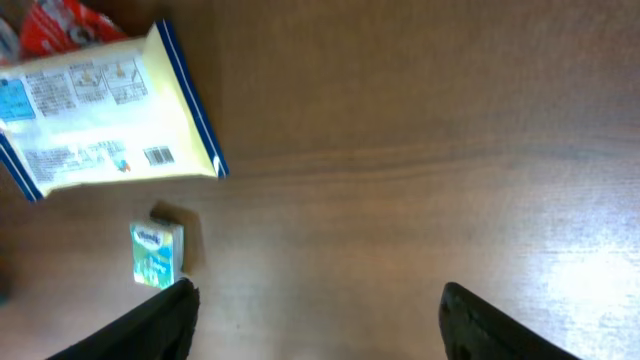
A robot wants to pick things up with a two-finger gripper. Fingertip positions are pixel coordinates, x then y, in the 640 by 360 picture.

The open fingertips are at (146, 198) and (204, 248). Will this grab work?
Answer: No

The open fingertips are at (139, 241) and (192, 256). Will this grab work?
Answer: Yes

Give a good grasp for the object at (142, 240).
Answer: [[135, 217], [190, 273]]

